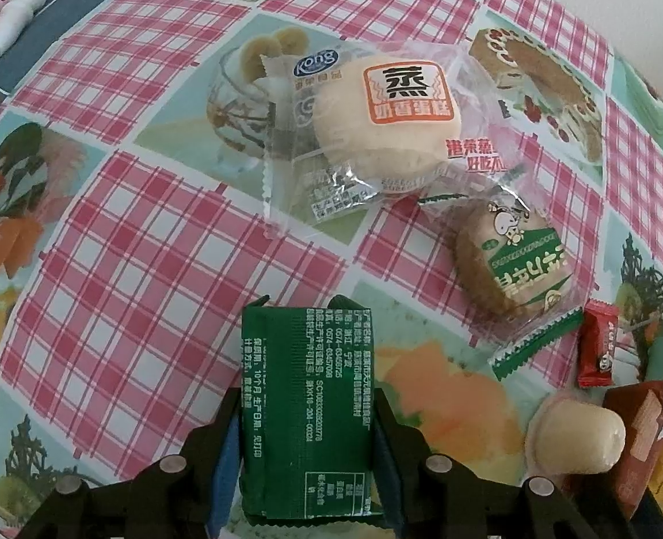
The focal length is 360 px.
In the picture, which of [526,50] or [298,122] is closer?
[298,122]

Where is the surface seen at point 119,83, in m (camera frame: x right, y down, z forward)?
(-0.111, -0.106, 0.149)

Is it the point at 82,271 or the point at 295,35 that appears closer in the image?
the point at 82,271

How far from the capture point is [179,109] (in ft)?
0.483

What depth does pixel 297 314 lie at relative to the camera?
10.4 centimetres

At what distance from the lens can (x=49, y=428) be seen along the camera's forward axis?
0.336 feet

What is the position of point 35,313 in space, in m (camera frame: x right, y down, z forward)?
(-0.129, 0.016, 0.114)

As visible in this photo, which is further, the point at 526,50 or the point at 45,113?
the point at 526,50

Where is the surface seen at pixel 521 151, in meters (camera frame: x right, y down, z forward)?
(0.105, -0.067, 0.167)

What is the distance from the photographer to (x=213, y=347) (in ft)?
0.401

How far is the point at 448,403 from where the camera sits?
12.8cm

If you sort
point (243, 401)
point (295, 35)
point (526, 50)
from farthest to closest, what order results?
point (526, 50)
point (295, 35)
point (243, 401)

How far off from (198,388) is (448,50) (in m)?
0.165

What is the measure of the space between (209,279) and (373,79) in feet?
0.312

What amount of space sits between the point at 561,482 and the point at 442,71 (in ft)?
0.621

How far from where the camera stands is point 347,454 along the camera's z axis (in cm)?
9.4

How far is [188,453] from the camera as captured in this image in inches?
2.98

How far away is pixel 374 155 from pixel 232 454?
10.3 cm

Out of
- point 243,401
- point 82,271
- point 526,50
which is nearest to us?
point 243,401

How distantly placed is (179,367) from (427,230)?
11.4cm

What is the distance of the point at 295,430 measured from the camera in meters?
0.095

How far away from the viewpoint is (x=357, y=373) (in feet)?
0.327

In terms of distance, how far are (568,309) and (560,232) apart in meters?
0.043
